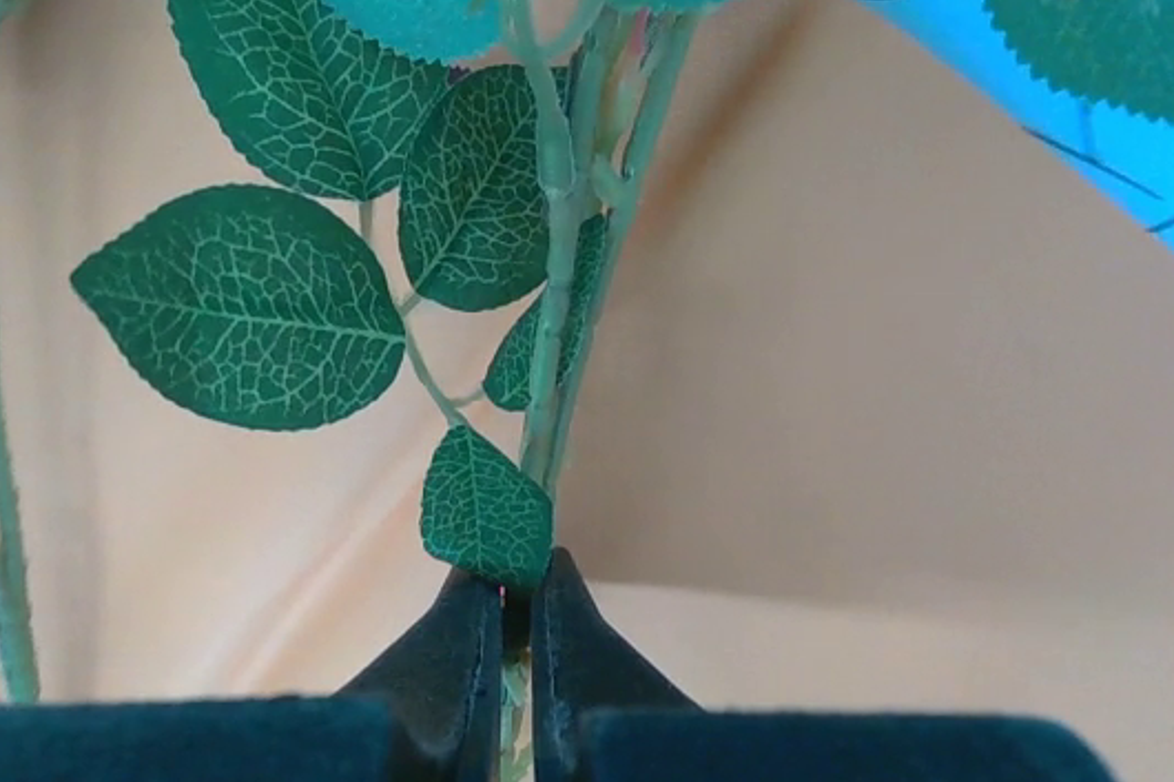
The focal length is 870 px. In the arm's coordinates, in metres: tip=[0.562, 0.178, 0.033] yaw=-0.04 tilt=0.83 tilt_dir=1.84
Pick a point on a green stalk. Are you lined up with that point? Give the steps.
Green stalk: at (14, 630)
Spot straight below the gripper: (546, 548)
Gap right in the picture ≈ -0.129 m
Gap up in the picture ≈ -0.028 m
Picture right, in the arm's axes = (cos(yaw), sin(yaw)) = (cos(-0.04), sin(-0.04)) = (0.999, -0.040)
Picture up, in the arm's axes = (-sin(yaw), cos(yaw)) = (0.040, 0.999)
Move = gap right × picture right + gap up × picture up = -0.129 × (0.999, -0.040) + (-0.028) × (0.040, 0.999) = (-0.130, -0.023) m
New position = tip + move = (0.562, 0.178) + (-0.130, -0.023) = (0.432, 0.155) m
Length of the move = √((-0.130)² + (-0.023)²) = 0.132 m
Lined up (within 0.02 m)? 0.132 ≥ 0.02, so no
